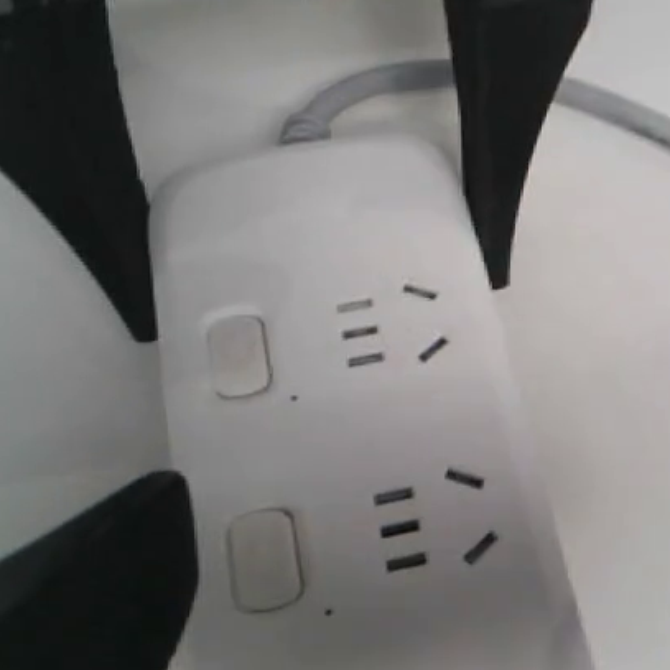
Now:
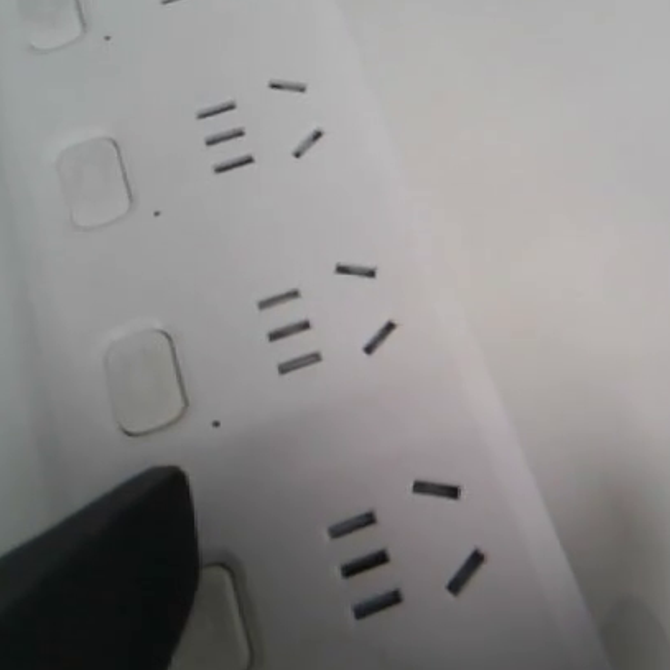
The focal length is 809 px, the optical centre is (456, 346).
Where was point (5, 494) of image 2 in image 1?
out of view
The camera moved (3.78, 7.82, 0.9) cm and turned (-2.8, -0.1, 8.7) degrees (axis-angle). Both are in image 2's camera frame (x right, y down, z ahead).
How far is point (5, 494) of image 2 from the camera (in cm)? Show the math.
Match in image 1: out of view, so can't triangulate
Depth by eye ≈ 15.0 cm
